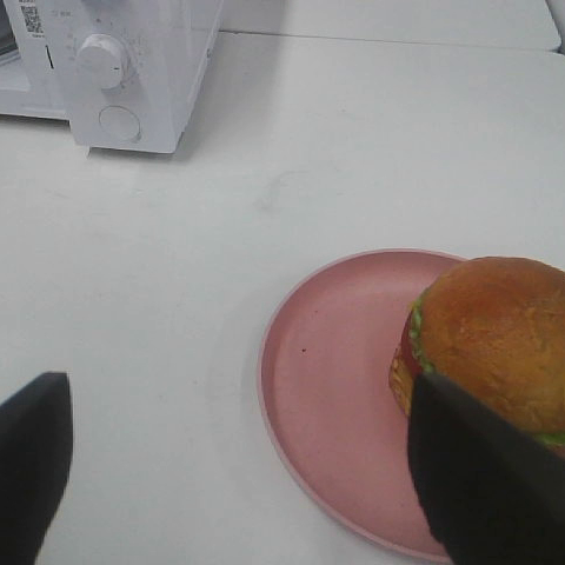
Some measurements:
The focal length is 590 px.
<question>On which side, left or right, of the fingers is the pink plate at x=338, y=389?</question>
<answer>right</answer>
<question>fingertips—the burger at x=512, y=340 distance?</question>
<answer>8.4 inches</answer>
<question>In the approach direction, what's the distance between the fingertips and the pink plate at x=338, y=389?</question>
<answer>8.6 inches</answer>
